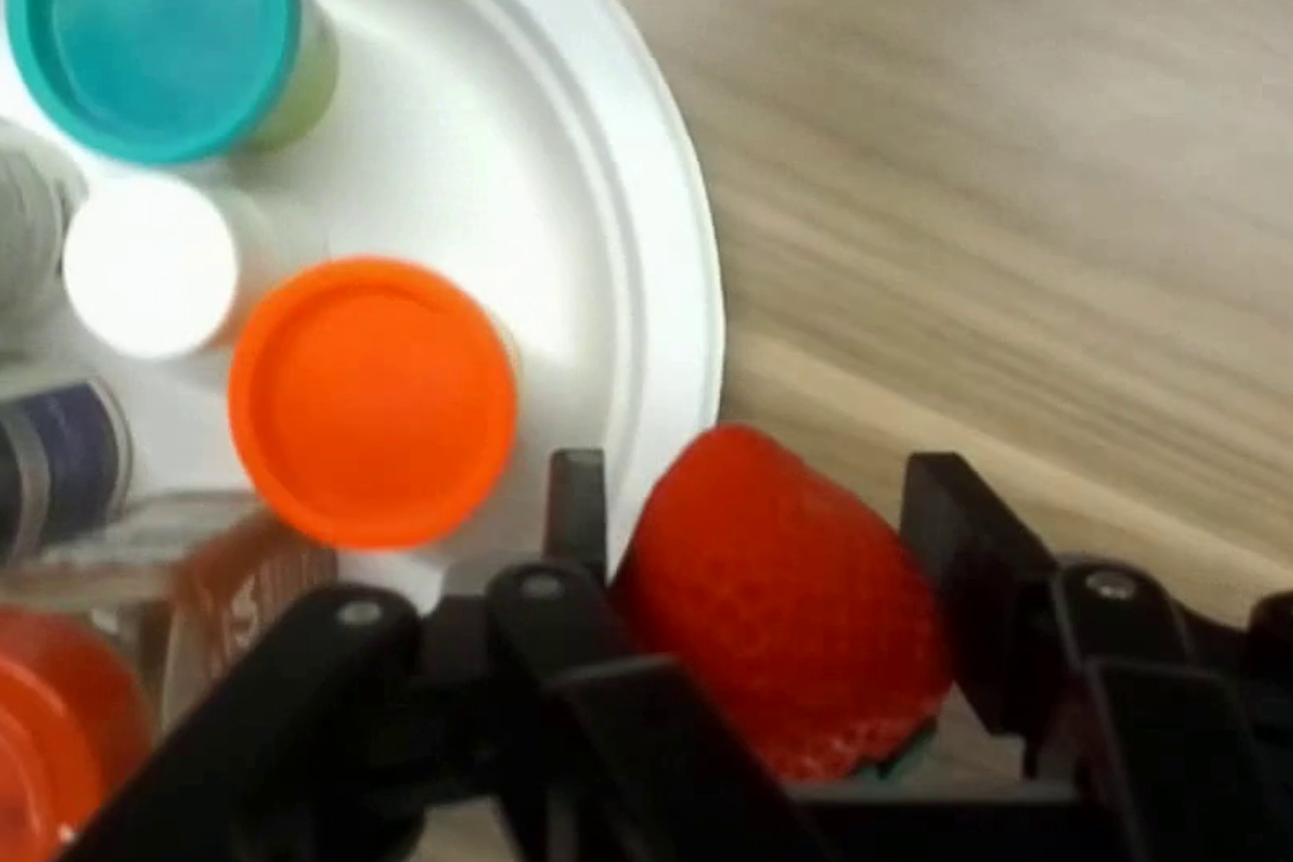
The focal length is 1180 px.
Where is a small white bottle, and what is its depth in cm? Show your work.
Position in the image: (150, 265)
Edge pixels: (65, 247), (267, 290)
Apparent span = sqrt((267 - 65)^2 + (290 - 247)^2) = 207 px
True span ≈ 3.5 cm
Depth = focal length * true span / apparent span = 1180 * 3.5 / 207 = 20.0 cm
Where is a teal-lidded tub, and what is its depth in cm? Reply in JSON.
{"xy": [150, 8], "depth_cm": 20.5}
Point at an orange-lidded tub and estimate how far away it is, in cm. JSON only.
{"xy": [373, 402], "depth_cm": 20.7}
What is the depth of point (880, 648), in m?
0.138
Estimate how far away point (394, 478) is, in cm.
20.7
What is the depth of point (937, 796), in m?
0.097
